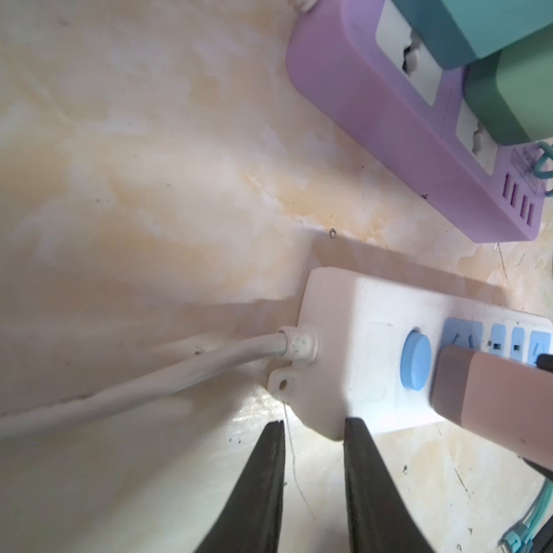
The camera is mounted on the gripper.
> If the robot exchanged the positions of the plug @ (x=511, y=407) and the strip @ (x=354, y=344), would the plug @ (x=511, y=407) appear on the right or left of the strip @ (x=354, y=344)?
Left.
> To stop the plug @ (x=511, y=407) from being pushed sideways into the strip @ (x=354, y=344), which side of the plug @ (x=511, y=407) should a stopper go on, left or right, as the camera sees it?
Left.
